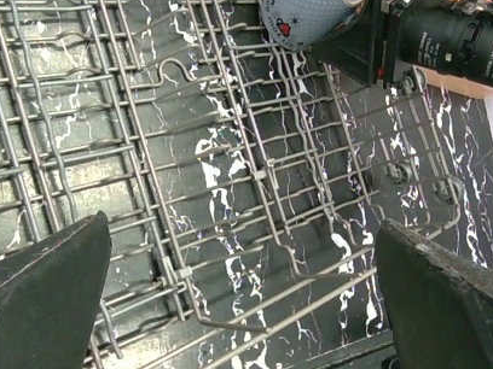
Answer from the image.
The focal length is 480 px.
Prompt: Distance from the jaw tips to the dish rack located at (74, 63) along the approach axis?
Response: 0.218 m

Prompt: Please say distance from gripper finger tip until the small grey cup.
Response: 0.358 m

